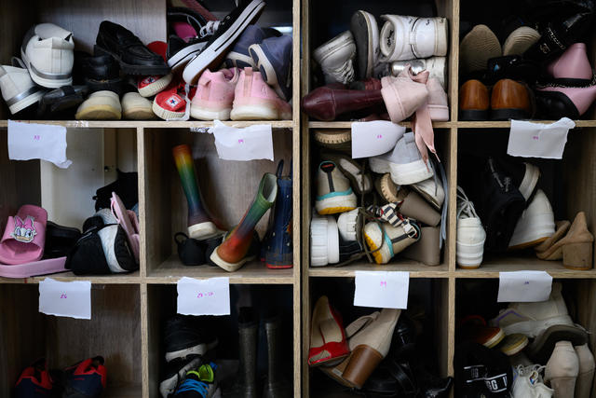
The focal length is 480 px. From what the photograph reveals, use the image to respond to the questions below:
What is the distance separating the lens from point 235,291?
1.64 meters

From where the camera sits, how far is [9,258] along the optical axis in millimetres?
1321

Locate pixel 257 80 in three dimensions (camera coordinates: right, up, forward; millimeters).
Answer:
(-108, 315, 1291)

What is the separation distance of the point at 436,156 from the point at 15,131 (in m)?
1.10

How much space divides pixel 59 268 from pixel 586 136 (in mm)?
1532

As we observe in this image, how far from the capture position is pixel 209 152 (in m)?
1.59

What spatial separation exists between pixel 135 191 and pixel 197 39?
508mm

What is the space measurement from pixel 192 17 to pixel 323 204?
708 millimetres

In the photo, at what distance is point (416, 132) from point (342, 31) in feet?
1.66

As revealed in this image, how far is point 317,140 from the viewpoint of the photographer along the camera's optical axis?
134cm

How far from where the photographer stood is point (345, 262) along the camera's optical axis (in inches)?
54.0

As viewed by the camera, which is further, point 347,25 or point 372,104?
point 347,25

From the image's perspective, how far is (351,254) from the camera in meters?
1.37

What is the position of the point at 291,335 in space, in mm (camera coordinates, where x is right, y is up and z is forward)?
(-20, -444, 1585)

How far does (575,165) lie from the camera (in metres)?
1.44

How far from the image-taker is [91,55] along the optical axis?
1.50m

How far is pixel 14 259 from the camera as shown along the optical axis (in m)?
1.32

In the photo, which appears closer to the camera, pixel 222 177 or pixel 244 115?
pixel 244 115

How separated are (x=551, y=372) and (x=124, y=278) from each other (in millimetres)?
1164

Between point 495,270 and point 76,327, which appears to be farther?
point 76,327

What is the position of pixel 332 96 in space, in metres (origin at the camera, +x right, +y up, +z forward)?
(0.09, 0.27, 1.26)
